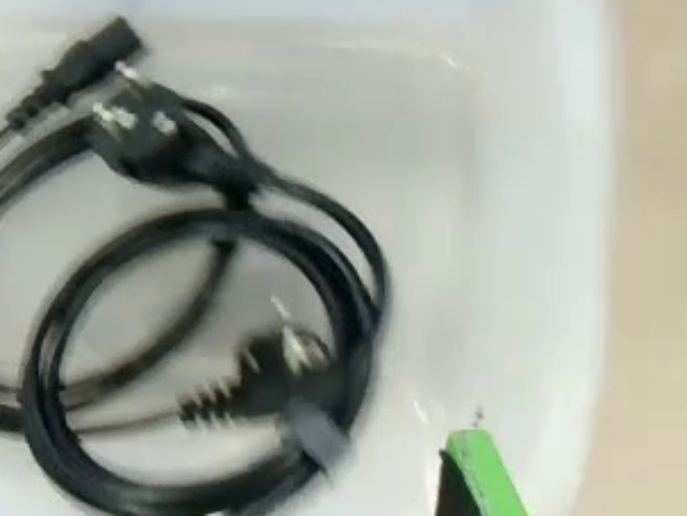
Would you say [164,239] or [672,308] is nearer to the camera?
[164,239]

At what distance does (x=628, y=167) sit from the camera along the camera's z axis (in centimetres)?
36.2

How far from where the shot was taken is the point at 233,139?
1.059 ft

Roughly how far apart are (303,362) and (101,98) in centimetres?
13.3

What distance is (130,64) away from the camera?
31.5cm

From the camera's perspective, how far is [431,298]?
347 mm

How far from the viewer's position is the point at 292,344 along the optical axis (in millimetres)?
316

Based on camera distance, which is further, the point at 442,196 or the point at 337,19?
the point at 442,196

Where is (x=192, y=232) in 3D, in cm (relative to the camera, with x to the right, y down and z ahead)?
(-5.7, -1.0, 31.0)

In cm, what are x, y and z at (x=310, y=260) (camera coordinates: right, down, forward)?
(-1.2, 0.1, 29.3)

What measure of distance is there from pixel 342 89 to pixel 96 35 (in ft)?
0.335

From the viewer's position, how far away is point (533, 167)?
271 millimetres

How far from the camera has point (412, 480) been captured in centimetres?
30.9

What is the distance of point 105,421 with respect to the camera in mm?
338

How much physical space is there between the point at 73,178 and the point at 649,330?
0.268m

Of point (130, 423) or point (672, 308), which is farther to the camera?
point (672, 308)

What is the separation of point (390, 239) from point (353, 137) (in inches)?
1.77

